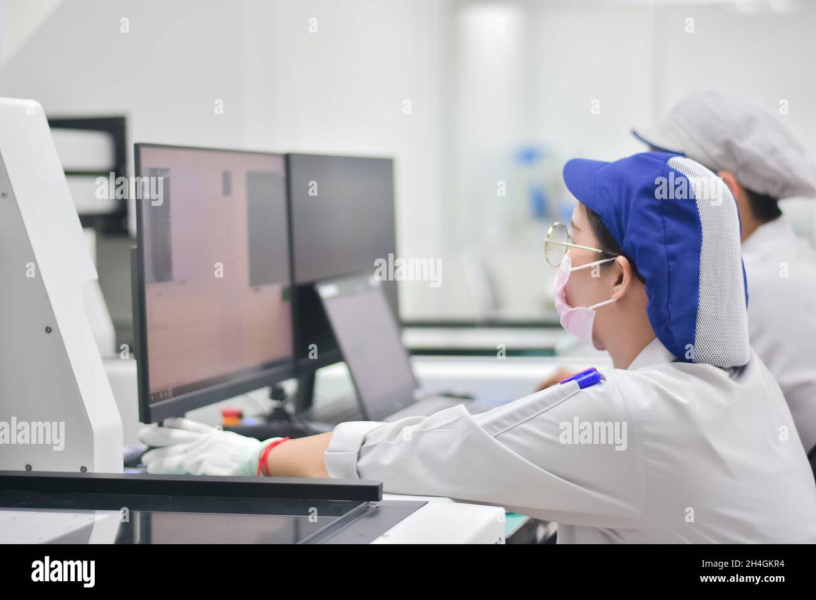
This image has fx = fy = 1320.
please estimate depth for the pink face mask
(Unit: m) 1.78m.
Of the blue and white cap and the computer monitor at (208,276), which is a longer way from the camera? The computer monitor.
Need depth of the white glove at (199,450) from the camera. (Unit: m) 1.76m.
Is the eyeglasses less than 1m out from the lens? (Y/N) N.
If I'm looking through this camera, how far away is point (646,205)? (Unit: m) 1.62m.
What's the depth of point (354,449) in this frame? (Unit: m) 1.65m.
